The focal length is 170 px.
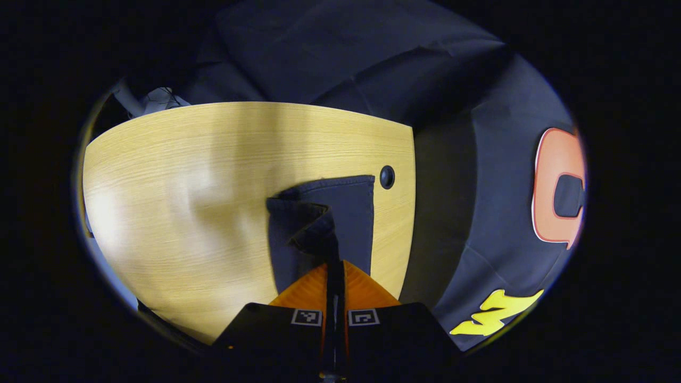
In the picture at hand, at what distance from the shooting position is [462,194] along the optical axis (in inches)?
12.16

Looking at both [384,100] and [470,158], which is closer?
[470,158]

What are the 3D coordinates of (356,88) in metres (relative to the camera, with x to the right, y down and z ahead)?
(0.054, -0.398, 0.447)

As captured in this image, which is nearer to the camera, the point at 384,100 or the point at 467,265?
the point at 467,265

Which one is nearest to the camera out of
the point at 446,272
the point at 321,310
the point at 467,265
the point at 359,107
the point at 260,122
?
the point at 321,310

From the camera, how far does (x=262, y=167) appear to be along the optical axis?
197mm

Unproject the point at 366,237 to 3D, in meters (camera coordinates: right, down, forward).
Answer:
(0.055, 0.097, 0.334)

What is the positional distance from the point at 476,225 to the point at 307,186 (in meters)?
0.36

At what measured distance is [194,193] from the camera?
0.479 ft

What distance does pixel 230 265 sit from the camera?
0.18m

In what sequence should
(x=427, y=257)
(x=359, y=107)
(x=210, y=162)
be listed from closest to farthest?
(x=210, y=162) < (x=427, y=257) < (x=359, y=107)

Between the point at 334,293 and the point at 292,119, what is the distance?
0.23 metres

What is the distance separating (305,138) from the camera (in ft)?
0.75

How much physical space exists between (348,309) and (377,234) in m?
0.31

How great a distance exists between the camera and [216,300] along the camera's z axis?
15.4 cm

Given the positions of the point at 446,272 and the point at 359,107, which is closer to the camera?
the point at 446,272

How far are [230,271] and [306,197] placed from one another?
0.538 feet

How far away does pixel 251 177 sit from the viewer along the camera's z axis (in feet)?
0.63

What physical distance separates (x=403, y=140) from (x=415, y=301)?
624 mm

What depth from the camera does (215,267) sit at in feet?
0.53

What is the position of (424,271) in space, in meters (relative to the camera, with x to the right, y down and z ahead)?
(0.264, 0.269, 0.434)

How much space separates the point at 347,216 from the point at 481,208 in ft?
0.96

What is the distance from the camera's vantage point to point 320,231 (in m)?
0.16
